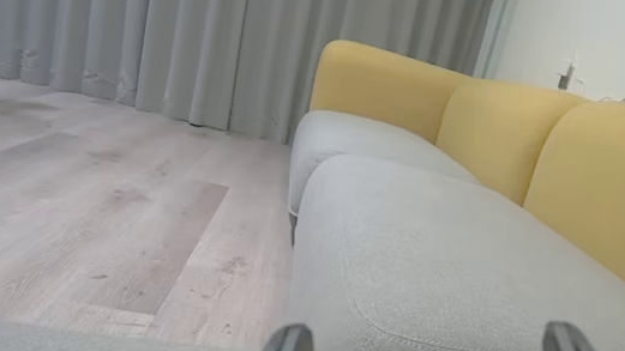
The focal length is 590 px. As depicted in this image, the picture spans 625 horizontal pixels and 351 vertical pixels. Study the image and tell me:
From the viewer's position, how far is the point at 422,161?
1759 millimetres

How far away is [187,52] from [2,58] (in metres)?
0.97

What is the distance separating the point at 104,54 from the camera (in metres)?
3.69

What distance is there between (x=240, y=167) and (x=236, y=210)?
2.302ft

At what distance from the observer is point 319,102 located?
2924 mm

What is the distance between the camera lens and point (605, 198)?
1209 mm

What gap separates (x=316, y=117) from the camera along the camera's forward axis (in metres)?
2.47

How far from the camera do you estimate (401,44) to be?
3.67 meters

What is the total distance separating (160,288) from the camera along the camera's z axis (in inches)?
53.83

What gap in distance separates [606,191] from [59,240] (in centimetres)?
129.0

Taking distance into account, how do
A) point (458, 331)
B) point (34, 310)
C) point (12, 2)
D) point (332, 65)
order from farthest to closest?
1. point (12, 2)
2. point (332, 65)
3. point (34, 310)
4. point (458, 331)

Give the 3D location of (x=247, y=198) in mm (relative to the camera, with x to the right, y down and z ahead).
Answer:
(-235, 91, 2294)

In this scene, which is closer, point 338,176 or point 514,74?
point 338,176

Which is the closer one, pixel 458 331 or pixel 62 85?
pixel 458 331

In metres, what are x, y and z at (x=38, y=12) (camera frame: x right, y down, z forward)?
(-1.429, -0.839, 3.626)

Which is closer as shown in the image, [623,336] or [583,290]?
[623,336]

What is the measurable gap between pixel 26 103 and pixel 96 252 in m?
1.87

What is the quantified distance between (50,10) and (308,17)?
54.24 inches

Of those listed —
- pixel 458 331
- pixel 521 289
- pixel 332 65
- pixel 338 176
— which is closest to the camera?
pixel 458 331

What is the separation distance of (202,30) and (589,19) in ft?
7.16

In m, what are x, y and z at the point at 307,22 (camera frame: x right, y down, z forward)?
(-0.007, -0.865, 3.663)

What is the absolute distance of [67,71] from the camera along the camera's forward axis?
3699mm

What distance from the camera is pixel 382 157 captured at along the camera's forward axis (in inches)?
65.67
